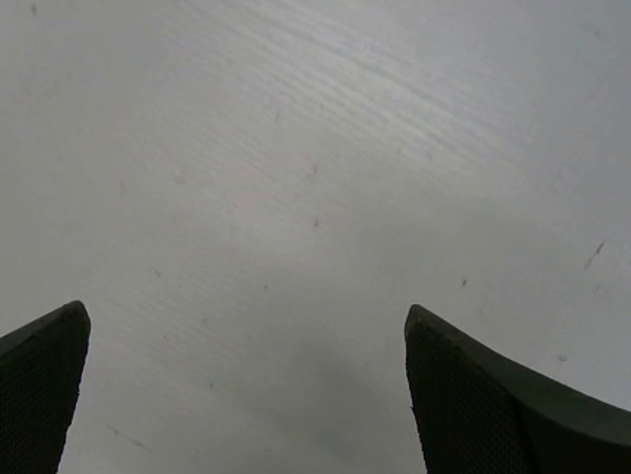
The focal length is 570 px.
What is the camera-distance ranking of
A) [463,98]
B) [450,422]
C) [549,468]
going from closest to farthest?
[549,468]
[450,422]
[463,98]

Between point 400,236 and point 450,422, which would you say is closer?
point 450,422

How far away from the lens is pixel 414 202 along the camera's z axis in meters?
0.30

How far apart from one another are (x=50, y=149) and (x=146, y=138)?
0.06 meters

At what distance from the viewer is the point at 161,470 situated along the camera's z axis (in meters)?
0.31

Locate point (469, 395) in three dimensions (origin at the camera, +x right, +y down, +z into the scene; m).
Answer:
(0.027, 0.028, 0.101)

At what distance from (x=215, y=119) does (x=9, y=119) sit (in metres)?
0.12

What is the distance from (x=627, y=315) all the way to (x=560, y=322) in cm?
3.2

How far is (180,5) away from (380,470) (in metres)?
0.27

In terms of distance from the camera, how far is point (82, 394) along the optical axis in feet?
1.03

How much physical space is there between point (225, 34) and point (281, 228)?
0.11 metres

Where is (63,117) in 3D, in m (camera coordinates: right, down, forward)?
(-0.141, -0.067, 0.311)

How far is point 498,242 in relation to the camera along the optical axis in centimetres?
30.0

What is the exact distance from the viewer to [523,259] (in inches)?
11.77

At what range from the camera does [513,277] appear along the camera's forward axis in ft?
0.98

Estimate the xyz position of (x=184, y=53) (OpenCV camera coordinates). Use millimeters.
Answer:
(-71, -99, 307)

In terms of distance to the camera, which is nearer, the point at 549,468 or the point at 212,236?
the point at 549,468

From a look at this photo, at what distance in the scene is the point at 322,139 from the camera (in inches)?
11.95

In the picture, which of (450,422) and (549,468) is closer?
(549,468)

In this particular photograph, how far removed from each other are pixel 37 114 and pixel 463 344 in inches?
11.25

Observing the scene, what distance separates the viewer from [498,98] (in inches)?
11.75

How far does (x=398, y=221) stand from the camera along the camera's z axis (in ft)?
0.99

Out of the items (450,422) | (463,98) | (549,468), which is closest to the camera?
(549,468)
